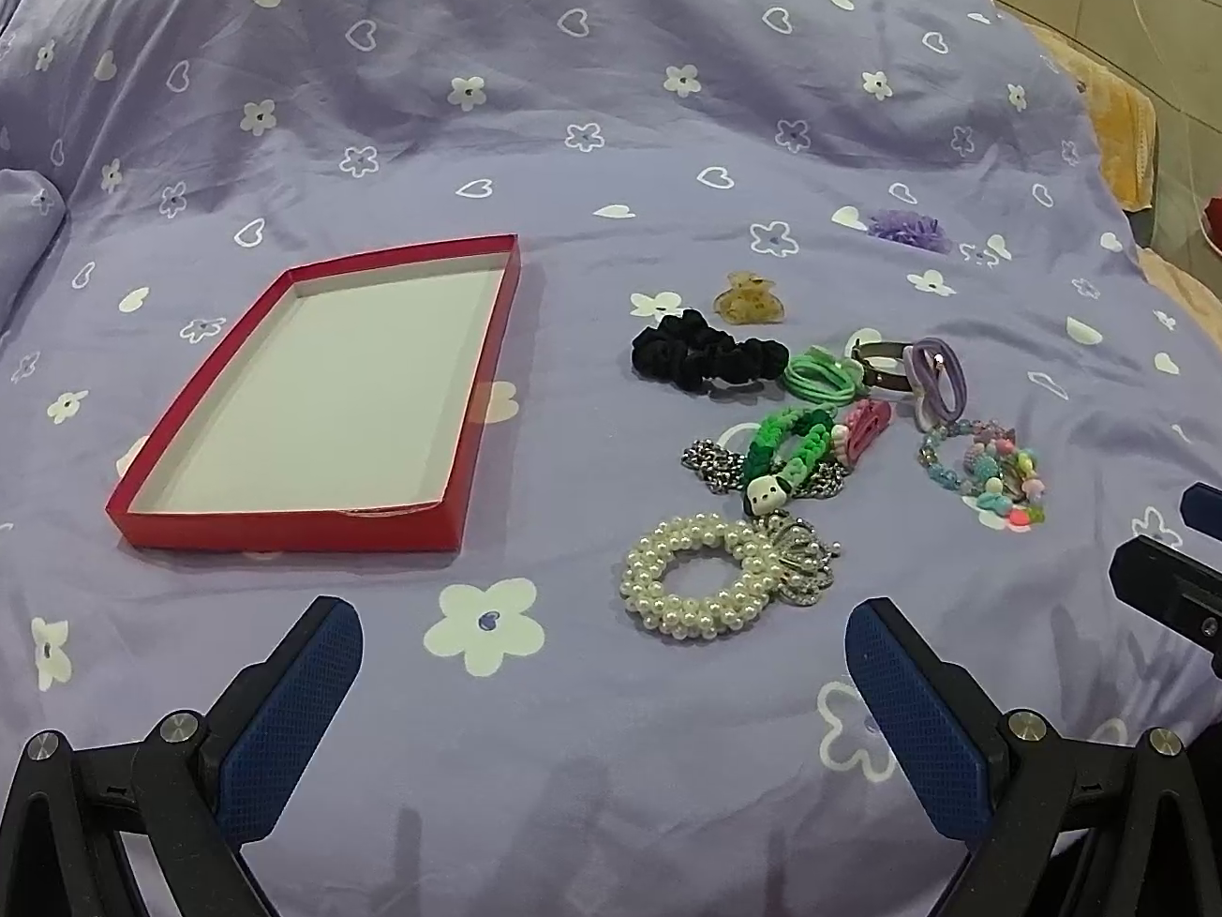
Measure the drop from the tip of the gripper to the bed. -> 6.7 cm
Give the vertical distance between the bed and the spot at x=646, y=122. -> 5.9 cm
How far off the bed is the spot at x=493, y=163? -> 2.8 cm
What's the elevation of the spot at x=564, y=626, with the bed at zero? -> 0.0 cm
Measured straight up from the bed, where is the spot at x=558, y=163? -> 2.6 cm
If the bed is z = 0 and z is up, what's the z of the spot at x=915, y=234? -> 2.2 cm
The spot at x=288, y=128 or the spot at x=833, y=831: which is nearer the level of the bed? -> the spot at x=833, y=831
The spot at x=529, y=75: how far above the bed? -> 11.4 cm
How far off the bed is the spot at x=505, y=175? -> 2.1 cm
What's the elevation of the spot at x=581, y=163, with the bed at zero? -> 2.5 cm
